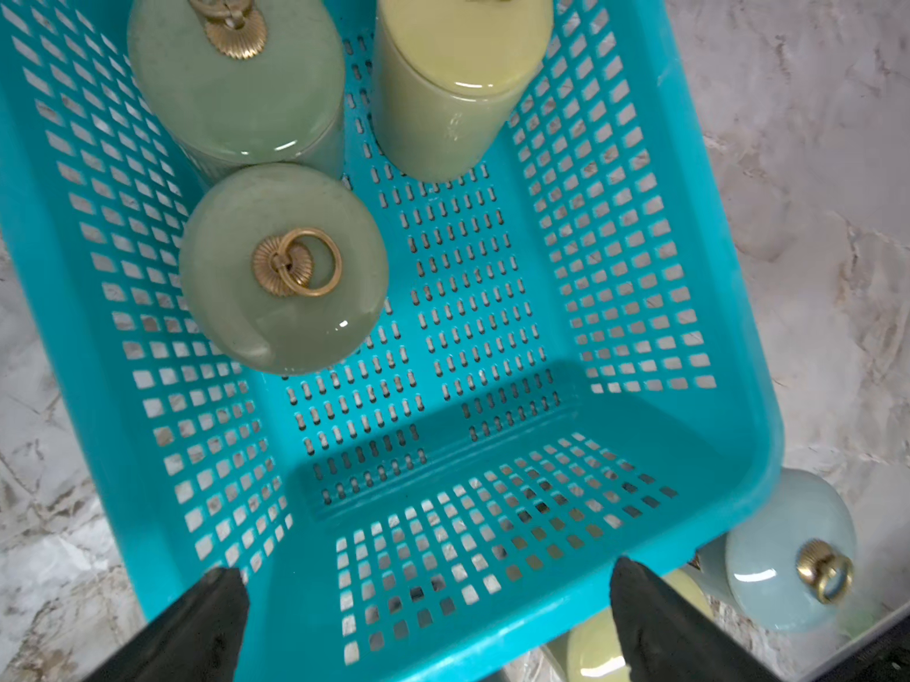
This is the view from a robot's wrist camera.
Operator: Would moving the gripper 20 centimetres in its pointing direction leave it still before the teal basket at x=425, y=492?
Robot: Nope.
